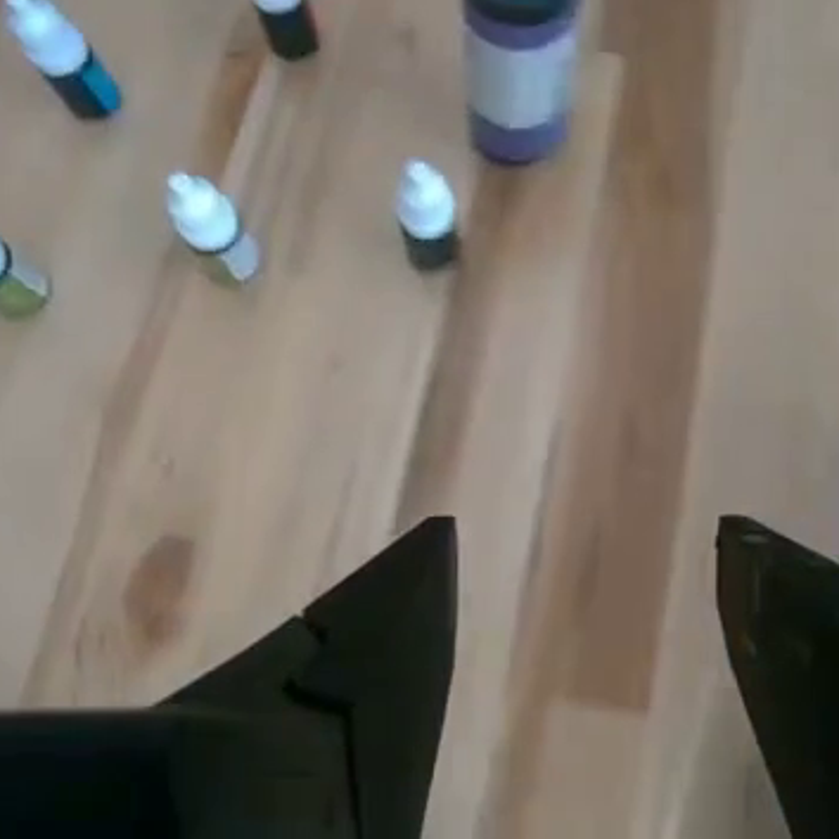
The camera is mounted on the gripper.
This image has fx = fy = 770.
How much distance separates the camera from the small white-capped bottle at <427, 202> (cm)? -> 22.6 cm
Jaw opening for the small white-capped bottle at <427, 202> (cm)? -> 1.7 cm
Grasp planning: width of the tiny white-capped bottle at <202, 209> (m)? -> 0.017 m
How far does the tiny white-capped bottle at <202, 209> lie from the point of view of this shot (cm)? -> 22.2 cm
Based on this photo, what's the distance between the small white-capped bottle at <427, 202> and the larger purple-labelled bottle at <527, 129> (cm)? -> 5.2 cm
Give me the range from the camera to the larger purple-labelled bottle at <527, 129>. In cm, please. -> 25.5 cm
